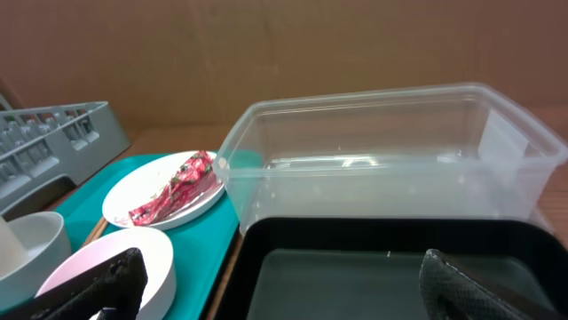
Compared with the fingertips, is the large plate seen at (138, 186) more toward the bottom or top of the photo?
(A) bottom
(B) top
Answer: (B)
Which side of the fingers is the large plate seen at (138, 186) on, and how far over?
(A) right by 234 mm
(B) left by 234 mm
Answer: (B)
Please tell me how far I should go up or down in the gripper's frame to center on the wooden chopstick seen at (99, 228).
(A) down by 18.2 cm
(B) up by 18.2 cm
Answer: (A)
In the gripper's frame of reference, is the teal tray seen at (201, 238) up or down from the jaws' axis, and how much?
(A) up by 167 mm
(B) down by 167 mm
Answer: (B)
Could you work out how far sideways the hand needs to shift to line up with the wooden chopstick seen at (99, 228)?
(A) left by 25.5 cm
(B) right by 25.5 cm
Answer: (A)
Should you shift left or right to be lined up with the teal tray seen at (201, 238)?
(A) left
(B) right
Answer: (A)
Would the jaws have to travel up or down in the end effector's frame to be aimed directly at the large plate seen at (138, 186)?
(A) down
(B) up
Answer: (A)
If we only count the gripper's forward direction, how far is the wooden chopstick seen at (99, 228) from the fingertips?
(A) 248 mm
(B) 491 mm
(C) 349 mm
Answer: (A)
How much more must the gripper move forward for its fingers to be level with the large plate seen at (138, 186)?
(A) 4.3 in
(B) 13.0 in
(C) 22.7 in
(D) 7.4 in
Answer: (B)
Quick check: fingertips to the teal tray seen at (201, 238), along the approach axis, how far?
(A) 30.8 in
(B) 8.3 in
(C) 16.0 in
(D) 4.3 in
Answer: (B)
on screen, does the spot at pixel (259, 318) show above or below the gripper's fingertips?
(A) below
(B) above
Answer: (A)
